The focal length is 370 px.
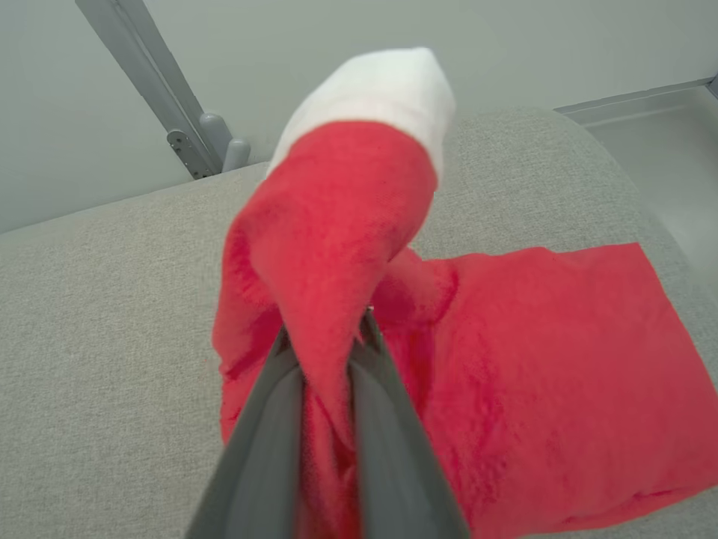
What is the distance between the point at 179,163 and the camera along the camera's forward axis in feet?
2.11

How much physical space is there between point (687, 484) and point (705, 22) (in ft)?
2.61

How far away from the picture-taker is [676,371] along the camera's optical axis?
0.22 m

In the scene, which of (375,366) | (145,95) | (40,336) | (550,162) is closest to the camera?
(375,366)

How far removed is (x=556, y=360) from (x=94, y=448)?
0.30m

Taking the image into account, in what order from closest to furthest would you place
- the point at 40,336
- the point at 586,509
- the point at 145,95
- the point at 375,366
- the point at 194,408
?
the point at 375,366 → the point at 586,509 → the point at 194,408 → the point at 40,336 → the point at 145,95

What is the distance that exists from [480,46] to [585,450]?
603 millimetres

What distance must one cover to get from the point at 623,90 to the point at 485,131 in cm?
57.2

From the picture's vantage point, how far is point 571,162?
344mm

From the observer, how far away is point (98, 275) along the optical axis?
304mm

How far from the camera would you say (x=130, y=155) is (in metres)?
0.60

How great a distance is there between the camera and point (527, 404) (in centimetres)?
20.7

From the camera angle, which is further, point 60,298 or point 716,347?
point 60,298

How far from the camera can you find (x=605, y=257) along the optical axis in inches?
10.62

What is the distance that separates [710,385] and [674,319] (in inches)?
1.64

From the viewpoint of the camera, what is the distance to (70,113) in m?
0.51

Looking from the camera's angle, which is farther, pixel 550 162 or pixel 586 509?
pixel 550 162

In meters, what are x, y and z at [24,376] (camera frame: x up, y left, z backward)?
(-0.086, 0.268, -0.260)

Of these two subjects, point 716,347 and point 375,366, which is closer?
point 375,366

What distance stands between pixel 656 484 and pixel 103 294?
1.294 feet

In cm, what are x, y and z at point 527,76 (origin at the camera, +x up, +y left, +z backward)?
(33.5, -29.1, -67.0)

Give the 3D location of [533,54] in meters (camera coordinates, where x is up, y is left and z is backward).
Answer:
(0.355, -0.286, -0.633)

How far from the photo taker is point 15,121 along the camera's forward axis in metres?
0.49
